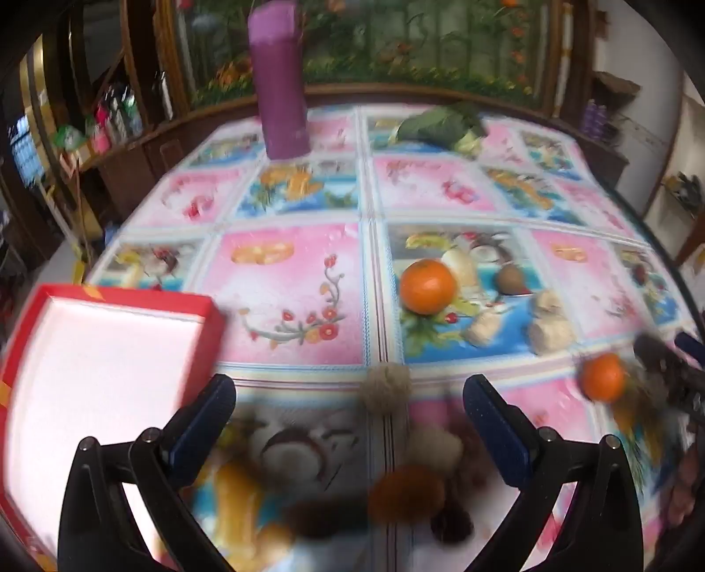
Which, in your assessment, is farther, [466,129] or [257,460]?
[466,129]

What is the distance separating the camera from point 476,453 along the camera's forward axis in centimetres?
11.3

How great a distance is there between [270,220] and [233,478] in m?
0.210

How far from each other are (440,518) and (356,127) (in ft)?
1.587

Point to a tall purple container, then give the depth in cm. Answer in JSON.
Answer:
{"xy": [282, 88], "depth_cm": 24.9}

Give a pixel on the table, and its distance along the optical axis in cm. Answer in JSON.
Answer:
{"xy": [445, 189], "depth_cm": 26.6}

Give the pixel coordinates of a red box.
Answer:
(102,374)

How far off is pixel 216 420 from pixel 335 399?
2.65 inches

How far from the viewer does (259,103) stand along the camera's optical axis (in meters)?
0.268

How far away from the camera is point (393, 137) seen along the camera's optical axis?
0.370m

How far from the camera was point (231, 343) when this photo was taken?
160mm

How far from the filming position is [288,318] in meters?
0.171

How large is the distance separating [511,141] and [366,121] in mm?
265

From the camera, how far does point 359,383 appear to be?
0.143 m

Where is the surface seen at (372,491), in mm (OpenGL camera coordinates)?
(9, -79, -89)

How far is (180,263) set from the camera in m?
0.210

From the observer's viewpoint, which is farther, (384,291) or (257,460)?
(384,291)

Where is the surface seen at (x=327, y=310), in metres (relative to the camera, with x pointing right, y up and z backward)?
(-0.014, -0.008, -0.174)

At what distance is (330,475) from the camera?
0.112 meters

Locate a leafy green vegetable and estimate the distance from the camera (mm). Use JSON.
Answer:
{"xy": [441, 126], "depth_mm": 319}

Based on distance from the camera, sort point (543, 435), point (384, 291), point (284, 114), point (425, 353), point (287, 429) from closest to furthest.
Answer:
point (543, 435), point (287, 429), point (425, 353), point (384, 291), point (284, 114)
